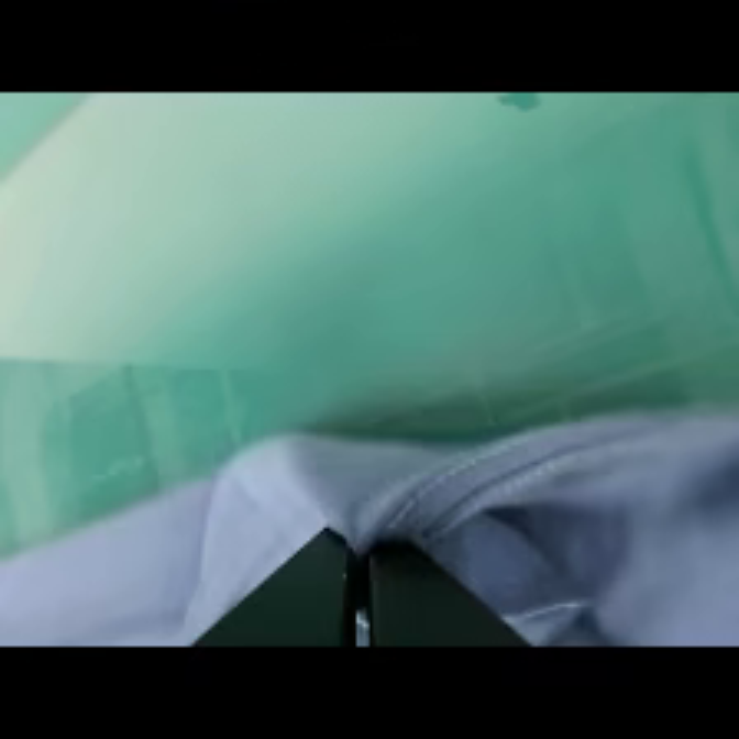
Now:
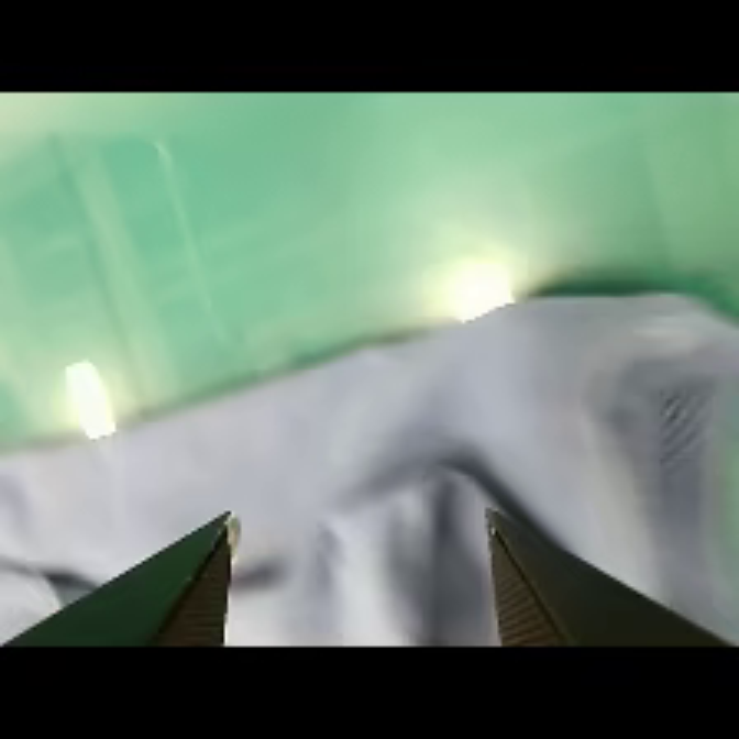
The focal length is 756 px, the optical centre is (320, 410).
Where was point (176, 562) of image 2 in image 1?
on the gripper
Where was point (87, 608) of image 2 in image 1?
on the gripper
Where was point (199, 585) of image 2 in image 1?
on the gripper
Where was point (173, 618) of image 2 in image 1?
on the gripper
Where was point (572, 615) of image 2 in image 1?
on the gripper
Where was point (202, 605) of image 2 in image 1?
on the gripper
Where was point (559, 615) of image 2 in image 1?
on the gripper
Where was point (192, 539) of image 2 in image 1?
on the gripper
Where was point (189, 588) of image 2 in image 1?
on the gripper
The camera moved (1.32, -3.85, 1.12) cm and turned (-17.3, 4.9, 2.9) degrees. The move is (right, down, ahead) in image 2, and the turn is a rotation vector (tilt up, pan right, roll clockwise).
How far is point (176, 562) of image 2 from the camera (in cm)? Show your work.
In image 1: it moves with the camera, so can't triangulate
Depth by eye ≈ 13.7 cm
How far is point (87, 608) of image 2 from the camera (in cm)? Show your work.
In image 1: it moves with the camera, so can't triangulate
Depth by eye ≈ 11.8 cm
